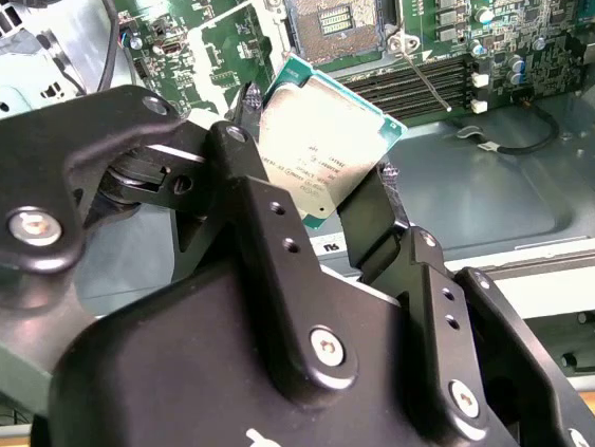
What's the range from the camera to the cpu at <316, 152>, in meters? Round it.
0.15 meters
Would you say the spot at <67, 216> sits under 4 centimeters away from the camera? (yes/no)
no
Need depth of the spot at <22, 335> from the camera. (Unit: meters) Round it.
0.06 meters
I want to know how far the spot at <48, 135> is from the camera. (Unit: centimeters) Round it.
8 centimeters
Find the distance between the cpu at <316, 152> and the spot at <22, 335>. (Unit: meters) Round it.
0.11 meters
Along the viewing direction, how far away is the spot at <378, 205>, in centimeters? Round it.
14 centimeters
